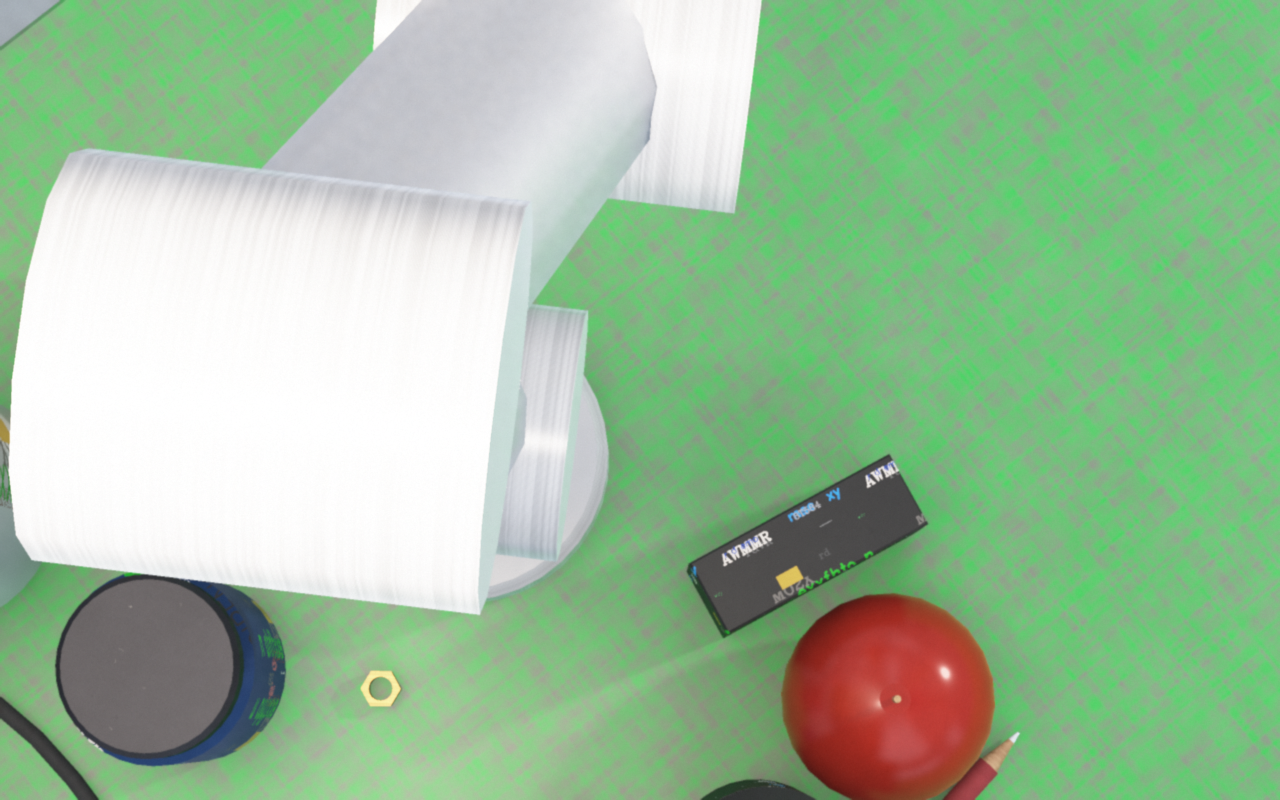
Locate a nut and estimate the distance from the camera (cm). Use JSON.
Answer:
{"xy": [369, 681], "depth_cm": 115.3}

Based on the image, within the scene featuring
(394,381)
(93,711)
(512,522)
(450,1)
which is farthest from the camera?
(93,711)

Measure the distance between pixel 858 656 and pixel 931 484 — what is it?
0.099 m

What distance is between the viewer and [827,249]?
1176 mm

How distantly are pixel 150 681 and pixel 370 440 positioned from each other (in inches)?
19.59

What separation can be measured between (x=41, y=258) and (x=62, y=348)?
0.018 meters

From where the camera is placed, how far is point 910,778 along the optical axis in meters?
1.096

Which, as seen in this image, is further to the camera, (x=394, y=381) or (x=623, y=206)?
(x=623, y=206)

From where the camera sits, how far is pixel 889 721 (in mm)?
1088

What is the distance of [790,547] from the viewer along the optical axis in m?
1.097

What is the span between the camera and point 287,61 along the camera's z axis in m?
1.183

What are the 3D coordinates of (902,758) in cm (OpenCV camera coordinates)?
(9.2, 12.5, 109.1)

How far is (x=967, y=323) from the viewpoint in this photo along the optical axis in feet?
3.847

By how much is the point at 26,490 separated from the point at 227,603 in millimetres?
492

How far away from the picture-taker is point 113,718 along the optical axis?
104.1cm

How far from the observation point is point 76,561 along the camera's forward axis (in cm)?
59.9

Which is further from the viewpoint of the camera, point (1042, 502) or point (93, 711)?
point (1042, 502)

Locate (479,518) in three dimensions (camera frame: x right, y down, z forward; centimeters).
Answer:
(-2.9, 2.2, 57.0)
